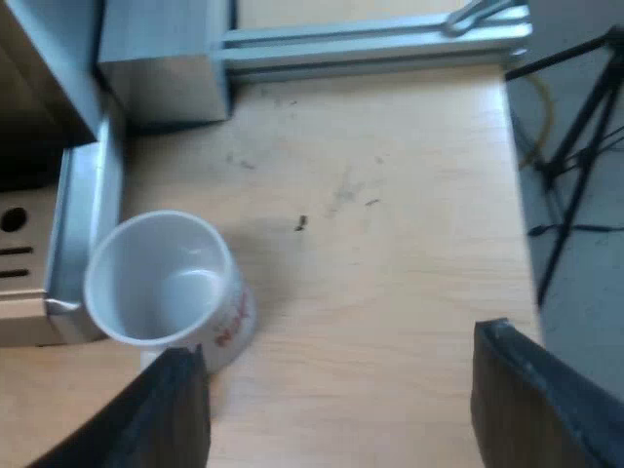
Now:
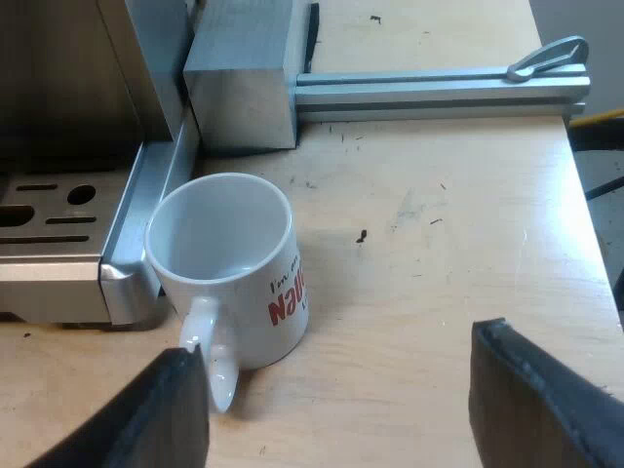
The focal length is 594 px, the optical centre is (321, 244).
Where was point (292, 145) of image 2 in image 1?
[225, 117]
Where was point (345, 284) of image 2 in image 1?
[288, 277]
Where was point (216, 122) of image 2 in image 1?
[142, 102]
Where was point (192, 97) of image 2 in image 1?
[112, 83]
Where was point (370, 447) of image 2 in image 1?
[318, 440]
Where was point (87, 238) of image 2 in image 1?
[27, 271]
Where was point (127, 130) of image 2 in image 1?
[47, 134]
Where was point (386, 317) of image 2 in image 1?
[328, 311]
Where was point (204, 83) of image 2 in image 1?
[122, 69]
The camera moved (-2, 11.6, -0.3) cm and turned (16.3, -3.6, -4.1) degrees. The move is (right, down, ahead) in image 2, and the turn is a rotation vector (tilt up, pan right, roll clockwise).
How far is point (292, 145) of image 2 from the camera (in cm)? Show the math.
In image 1: (225, 117)
Lens distortion: small
With the camera's turn undone = (225, 117) rotated by (-16.3, 3.6, 4.1) degrees = (268, 283)
Disparity in y = 283 − 145 = 138 px
Pixels from centre = 283 − 244 = 39 px
Depth = (focal length × move down − pixels from centre × move ahead) ÷ disparity = (594 × 11.6 − 39 × (-0.3)) ÷ 138 = (6890.4 − (-11.7)) ÷ 138 = 6902.1 ÷ 138 = 50.0 cm
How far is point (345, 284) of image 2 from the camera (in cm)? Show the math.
In image 1: (288, 277)
Lens distortion: small
With the camera's turn undone = (288, 277) rotated by (-16.3, 3.6, 4.1) degrees = (316, 453)
Disparity in y = 453 − 284 = 169 px
Pixels from centre = 453 − 244 = 209 px
Depth = (focal length × move down − pixels from centre × move ahead) ÷ disparity = (594 × 11.6 − 209 × (-0.3)) ÷ 169 = (6890.4 − (-62.7)) ÷ 169 = 6953.1 ÷ 169 = 41.1 cm
